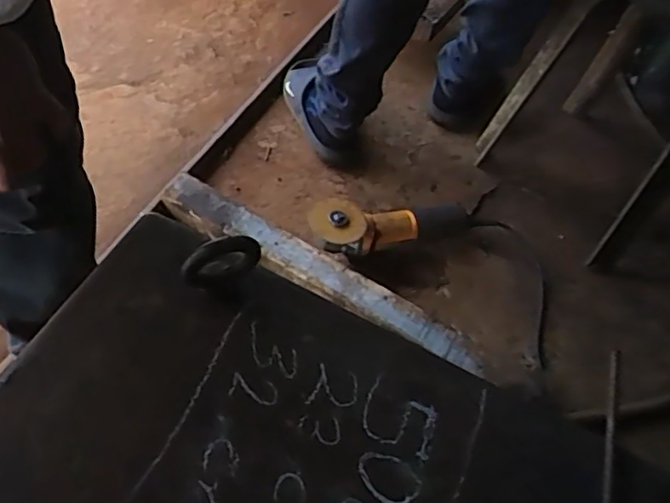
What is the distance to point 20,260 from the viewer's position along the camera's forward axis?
1.918 ft

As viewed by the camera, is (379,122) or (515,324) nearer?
(515,324)

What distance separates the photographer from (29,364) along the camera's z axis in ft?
0.88

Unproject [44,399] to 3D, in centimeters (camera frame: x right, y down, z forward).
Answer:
(-12.9, 6.6, 26.4)

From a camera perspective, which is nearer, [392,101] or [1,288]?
[1,288]

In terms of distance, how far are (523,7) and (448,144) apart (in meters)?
0.31

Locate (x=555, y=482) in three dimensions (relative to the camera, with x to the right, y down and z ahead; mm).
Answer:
(105, 110, 295)

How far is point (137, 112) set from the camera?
1.17 meters

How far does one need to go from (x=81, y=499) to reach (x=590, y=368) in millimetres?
916

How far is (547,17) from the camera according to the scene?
3.228ft

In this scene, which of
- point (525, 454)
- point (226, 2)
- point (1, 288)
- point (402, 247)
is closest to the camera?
point (525, 454)

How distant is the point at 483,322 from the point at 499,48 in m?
0.50

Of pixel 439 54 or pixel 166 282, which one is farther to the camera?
pixel 439 54

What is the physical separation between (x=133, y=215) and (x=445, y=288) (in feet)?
1.76

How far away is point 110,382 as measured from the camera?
0.28 m

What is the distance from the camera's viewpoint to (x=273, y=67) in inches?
48.81

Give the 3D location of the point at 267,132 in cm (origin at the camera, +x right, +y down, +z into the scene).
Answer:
(-12.9, -22.9, 113.8)

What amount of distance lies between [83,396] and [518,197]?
3.637ft

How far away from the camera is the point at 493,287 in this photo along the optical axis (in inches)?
41.61

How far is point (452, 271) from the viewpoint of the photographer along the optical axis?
3.409 feet

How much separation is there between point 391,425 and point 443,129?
3.401 ft

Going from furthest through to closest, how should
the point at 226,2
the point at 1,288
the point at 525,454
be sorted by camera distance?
the point at 226,2
the point at 1,288
the point at 525,454

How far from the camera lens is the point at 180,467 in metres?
0.26
